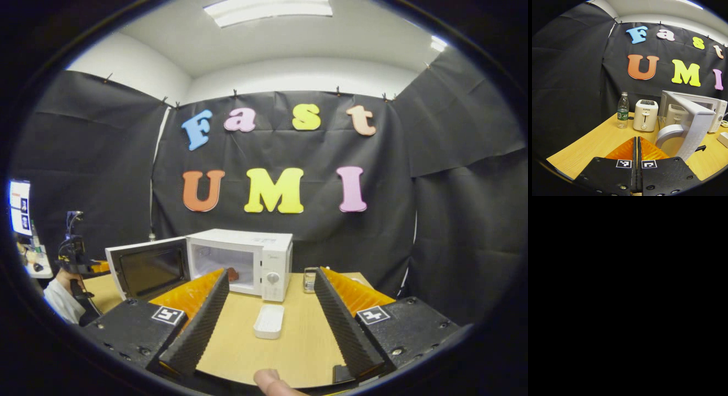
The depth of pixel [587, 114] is 72.1 cm.
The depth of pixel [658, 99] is 77.3 cm.
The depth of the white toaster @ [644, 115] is 39.6 cm.
